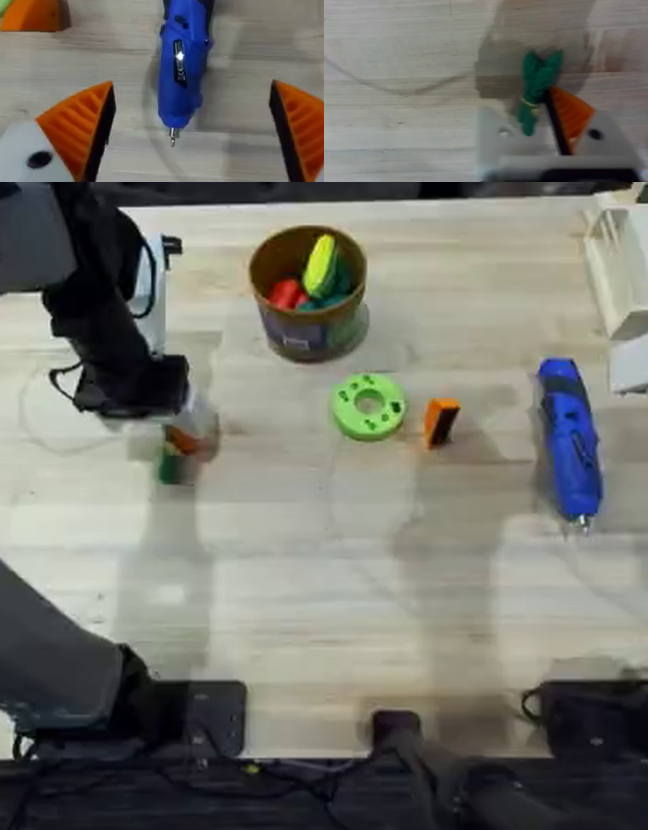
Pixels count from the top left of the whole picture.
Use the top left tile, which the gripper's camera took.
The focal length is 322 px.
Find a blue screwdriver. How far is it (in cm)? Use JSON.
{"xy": [184, 44], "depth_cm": 32.9}
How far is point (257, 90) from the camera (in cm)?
37.4
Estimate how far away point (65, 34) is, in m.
0.375
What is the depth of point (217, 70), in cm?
37.3
